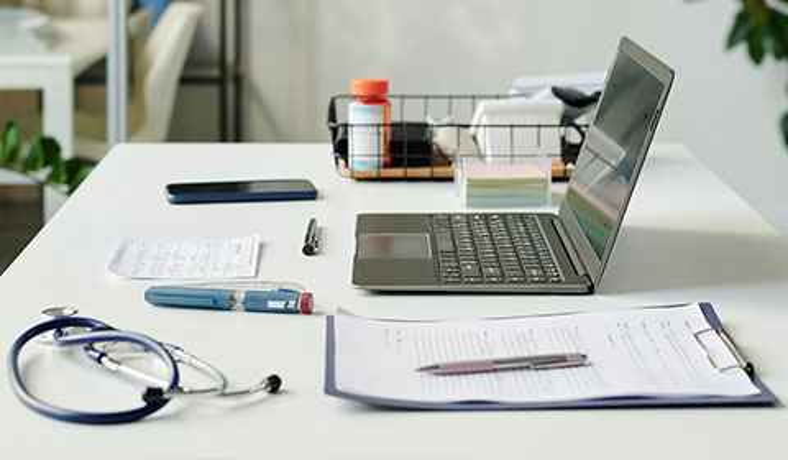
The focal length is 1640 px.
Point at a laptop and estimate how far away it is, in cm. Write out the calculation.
Location: (521, 232)
Edge pixels: (366, 288), (672, 81)
Span in the image = √((672 − 366)² + (288 − 81)²) = 369 px
Physical span ≈ 31.2 cm
Depth = focal length × physical span ÷ span in the image = 1640 × 31.2 ÷ 369 = 138.7 cm
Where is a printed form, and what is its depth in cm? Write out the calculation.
Location: (591, 334)
Edge pixels: (335, 357), (733, 357)
Span in the image = 733 − 335 = 398 px
Physical span ≈ 28.4 cm
Depth = focal length × physical span ÷ span in the image = 1640 × 28.4 ÷ 398 = 117.0 cm
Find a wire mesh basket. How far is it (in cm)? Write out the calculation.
Location: (445, 137)
Edge pixels: (334, 137), (580, 137)
Span in the image = 580 − 334 = 246 px
Physical span ≈ 26.2 cm
Depth = focal length × physical span ÷ span in the image = 1640 × 26.2 ÷ 246 = 174.7 cm
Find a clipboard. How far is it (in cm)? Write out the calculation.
Location: (573, 404)
Edge pixels: (324, 388), (760, 381)
Span in the image = √((760 − 324)² + (388 − 381)²) = 436 px
Physical span ≈ 29.4 cm
Depth = focal length × physical span ÷ span in the image = 1640 × 29.4 ÷ 436 = 110.6 cm
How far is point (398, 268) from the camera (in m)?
1.36
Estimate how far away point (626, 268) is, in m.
1.39
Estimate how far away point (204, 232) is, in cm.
149.1
